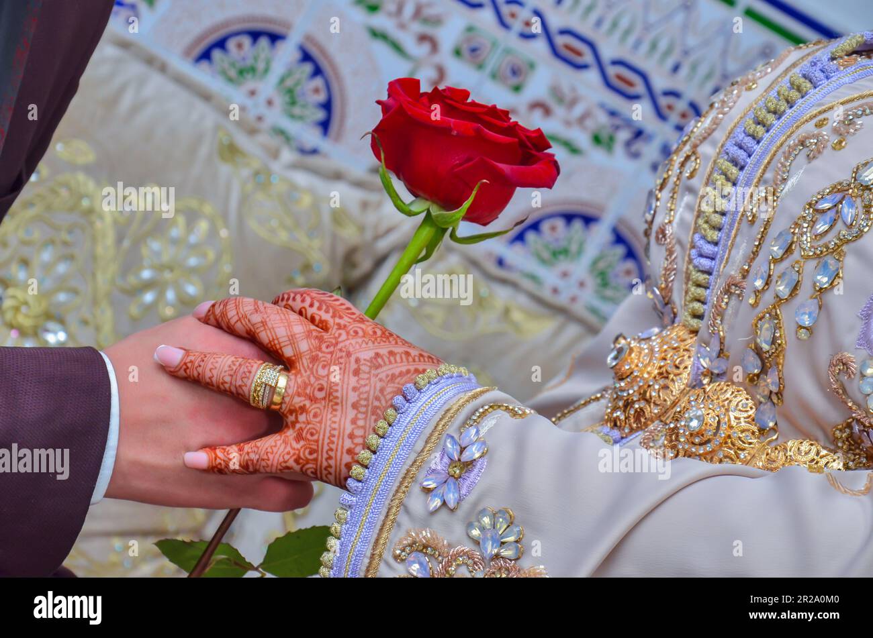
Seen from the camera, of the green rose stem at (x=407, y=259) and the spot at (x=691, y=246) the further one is the spot at (x=691, y=246).
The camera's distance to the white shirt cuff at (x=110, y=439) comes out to 0.71 m.
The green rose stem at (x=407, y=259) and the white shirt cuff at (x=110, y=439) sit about 0.20 m from each other.
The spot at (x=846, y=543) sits 0.63 m from the camera.
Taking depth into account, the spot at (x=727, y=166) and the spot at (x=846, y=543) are 0.26 m apart.
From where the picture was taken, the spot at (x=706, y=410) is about 0.75 m away.
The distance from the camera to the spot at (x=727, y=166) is 0.78 m.
